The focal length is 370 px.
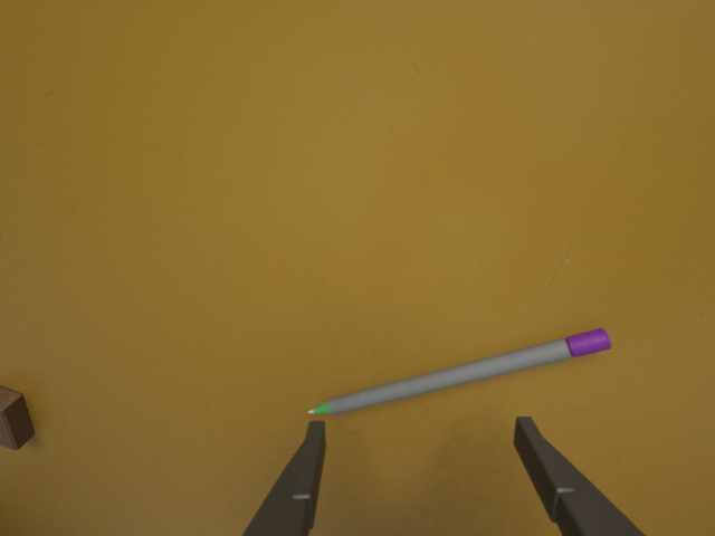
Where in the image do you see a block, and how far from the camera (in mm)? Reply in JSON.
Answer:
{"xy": [5, 417], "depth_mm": 262}

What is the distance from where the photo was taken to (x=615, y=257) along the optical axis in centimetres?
12.6

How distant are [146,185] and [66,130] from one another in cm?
3.4

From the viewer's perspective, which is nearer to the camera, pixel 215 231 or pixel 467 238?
pixel 467 238

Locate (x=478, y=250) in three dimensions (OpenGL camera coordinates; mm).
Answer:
(46, 6, -137)

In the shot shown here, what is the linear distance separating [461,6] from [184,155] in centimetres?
10.8

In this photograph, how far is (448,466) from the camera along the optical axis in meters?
0.209

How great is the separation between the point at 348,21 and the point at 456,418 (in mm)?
176

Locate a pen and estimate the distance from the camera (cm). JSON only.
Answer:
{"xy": [472, 371], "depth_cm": 15.9}

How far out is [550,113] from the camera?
109 millimetres

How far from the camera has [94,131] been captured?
150mm

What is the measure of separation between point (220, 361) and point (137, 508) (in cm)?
23.0

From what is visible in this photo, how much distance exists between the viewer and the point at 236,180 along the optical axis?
0.147 m

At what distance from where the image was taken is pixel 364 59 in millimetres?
114

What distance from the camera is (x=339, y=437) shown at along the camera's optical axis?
217 millimetres

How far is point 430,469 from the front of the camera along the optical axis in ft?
0.703

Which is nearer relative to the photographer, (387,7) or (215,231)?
(387,7)

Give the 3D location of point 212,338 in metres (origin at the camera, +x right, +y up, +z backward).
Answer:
(-0.073, -0.037, -0.197)
